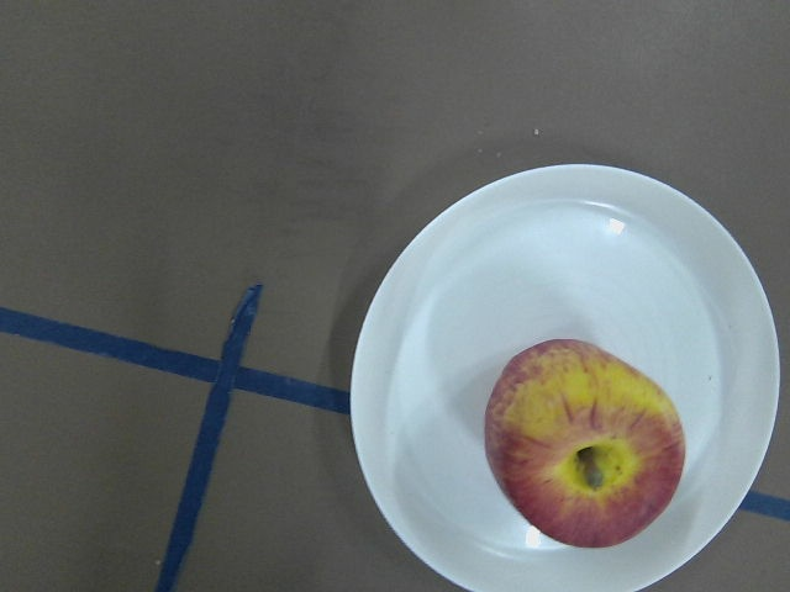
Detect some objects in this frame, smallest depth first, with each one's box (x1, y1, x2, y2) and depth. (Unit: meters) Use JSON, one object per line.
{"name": "red yellow apple", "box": [485, 339, 685, 548], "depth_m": 0.201}
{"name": "white plate", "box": [351, 165, 779, 592], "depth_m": 0.254}

